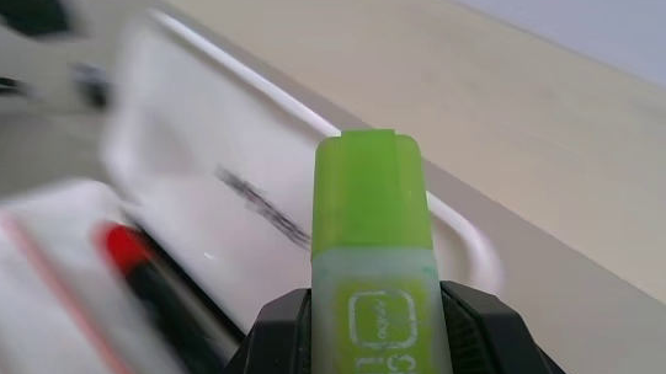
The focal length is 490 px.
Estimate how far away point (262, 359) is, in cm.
7.0
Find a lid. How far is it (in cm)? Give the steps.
Position in the image: (371, 194)
Endpoints: (314, 194), (423, 187)
Apparent span = √((423 − 314)² + (194 − 187)²) = 109 px
Real span ≈ 2.3 cm
Depth = focal length × real span ÷ apparent span = 490 × 2.3 ÷ 109 = 10.3 cm
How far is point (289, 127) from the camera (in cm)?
19.2
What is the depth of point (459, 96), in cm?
46.1
